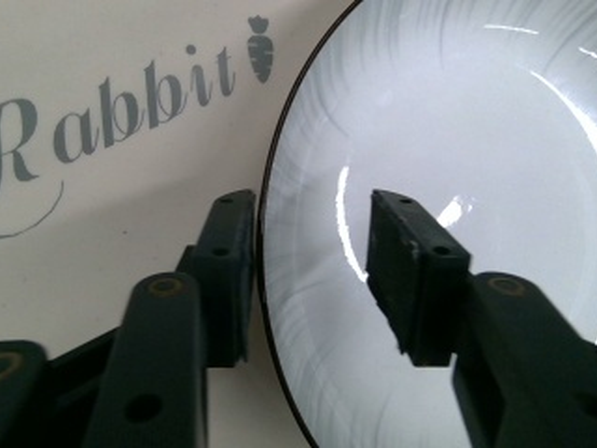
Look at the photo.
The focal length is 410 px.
How far away does the plate seen at [489, 187] sit from the point where this was shot? Tell me briefly.

Estimated at 0.145 m.

How far away does pixel [263, 392] sit from the point where this was shot? Tell me briefly.

Estimated at 0.121 m.

How far away does pixel [56, 282] sit from the point where this was shot? Tell me briefly.

Estimated at 0.106 m.

How far away does pixel [398, 226] sit from the point where this was shot? Tell me briefly.

Estimated at 0.088 m.

